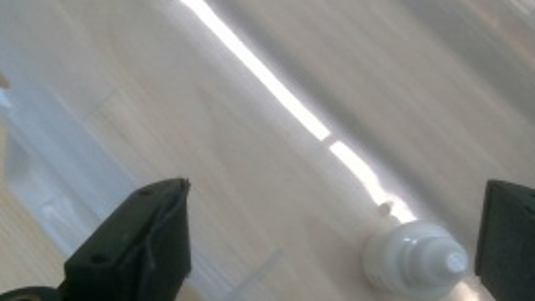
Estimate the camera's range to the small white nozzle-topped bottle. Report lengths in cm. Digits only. 21.9
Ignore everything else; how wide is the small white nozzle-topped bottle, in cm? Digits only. 4.2
